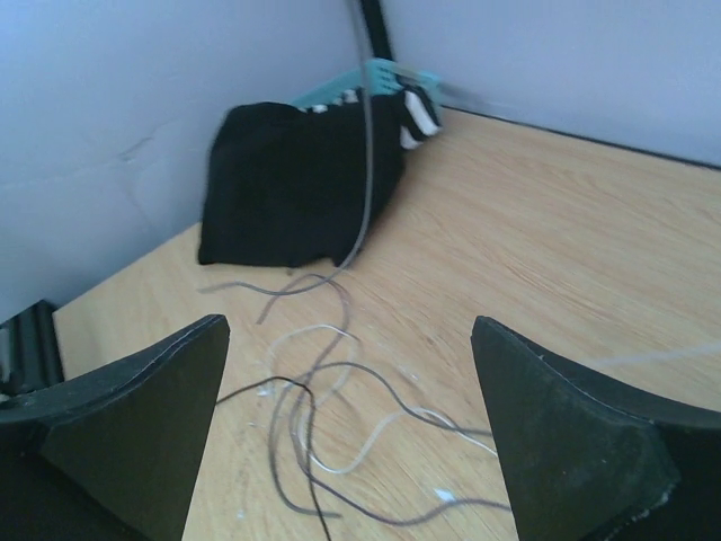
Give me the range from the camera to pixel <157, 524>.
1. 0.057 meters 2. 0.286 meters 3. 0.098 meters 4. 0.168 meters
3.
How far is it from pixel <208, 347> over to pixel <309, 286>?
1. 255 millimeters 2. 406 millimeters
2.
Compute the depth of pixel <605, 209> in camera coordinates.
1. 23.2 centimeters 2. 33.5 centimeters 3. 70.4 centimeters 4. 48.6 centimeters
4.
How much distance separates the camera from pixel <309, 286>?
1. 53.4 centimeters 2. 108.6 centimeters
1.
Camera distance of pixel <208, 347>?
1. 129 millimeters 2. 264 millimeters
1.
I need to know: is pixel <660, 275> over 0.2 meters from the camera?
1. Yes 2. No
1.
